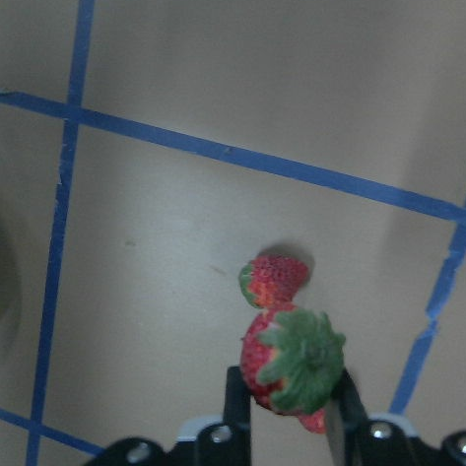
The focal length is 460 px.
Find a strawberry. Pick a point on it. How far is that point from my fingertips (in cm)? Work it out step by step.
Where the fingertips would meet: at (287, 395), depth ≈ 16.0 cm
Strawberry: at (272, 279), depth ≈ 24.9 cm
Forward = object depth - fingertip depth = 24.9 - 16.0 = 8.9 cm
Right of the fingertips ≈ -0.2 cm
Down from the fingertips ≈ -3.1 cm
Straight-line distance = √(forward² + right² + down²) = √(8.9² + (-0.2)² + (-3.1)²) = 9.4 cm
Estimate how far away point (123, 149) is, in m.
0.277
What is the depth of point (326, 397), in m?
0.143
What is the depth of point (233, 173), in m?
0.266
